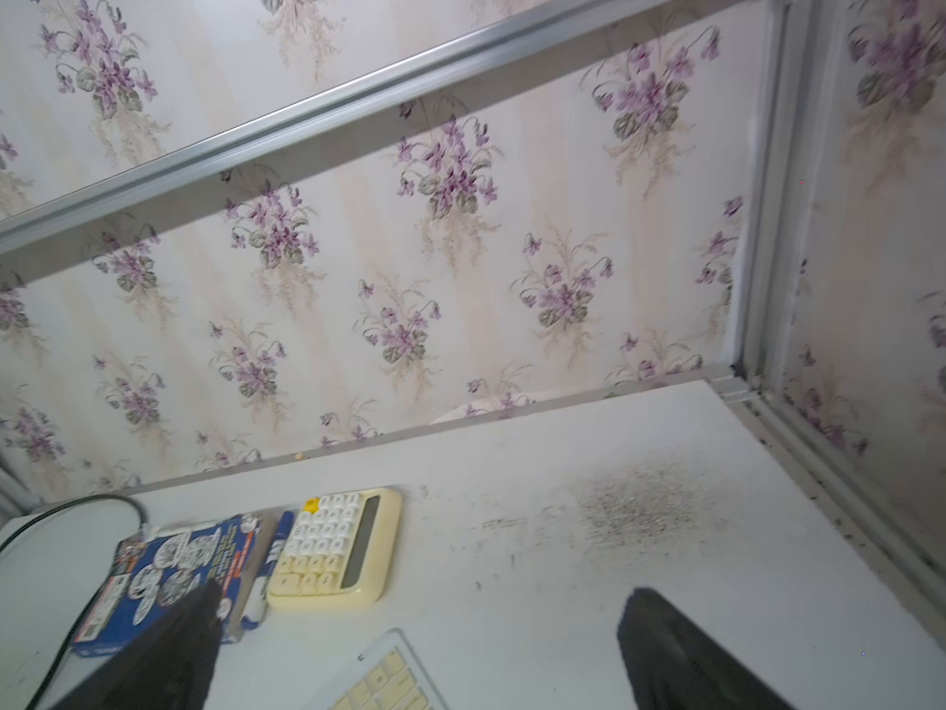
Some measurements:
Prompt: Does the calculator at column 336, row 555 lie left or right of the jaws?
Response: Left

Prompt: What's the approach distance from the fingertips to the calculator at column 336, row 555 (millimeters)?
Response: 245 millimeters

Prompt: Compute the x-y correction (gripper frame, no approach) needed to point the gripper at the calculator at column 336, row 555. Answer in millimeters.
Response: Left by 82 millimeters, down by 265 millimeters

